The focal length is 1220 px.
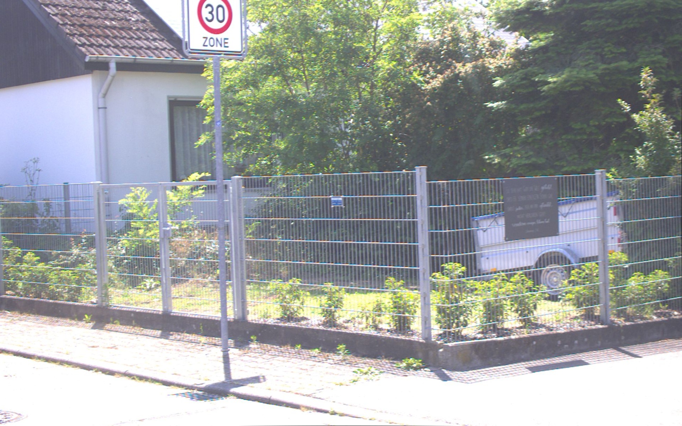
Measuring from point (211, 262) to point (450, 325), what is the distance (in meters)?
7.07

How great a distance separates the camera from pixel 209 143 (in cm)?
2098

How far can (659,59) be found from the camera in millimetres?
15192

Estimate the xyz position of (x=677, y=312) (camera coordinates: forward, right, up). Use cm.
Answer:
(1216, 338, -104)

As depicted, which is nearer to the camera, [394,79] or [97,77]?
[394,79]

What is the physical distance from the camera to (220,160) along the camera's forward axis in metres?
21.2

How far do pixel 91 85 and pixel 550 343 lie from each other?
11329mm

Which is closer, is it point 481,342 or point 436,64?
point 481,342

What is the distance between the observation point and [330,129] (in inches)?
686

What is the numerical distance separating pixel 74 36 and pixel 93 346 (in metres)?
8.37

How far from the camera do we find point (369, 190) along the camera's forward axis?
18.1 m

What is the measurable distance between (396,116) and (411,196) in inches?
47.2

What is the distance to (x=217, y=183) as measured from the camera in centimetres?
2083

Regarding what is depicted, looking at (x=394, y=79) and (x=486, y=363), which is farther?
(x=394, y=79)

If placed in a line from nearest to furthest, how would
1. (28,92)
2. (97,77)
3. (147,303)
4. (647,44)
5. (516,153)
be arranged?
(147,303)
(647,44)
(516,153)
(97,77)
(28,92)

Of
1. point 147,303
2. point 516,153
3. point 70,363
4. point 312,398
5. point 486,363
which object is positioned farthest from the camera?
point 516,153

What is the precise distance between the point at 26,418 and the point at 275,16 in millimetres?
9929

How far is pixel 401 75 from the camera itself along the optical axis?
17071 millimetres

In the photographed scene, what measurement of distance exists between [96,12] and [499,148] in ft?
23.9

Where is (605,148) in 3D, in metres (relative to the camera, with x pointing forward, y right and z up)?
(16.95, 3.71, 0.83)

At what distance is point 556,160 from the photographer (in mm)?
16219

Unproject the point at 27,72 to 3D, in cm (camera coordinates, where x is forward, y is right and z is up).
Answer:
(2101, -537, 234)

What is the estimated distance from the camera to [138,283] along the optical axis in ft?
55.4
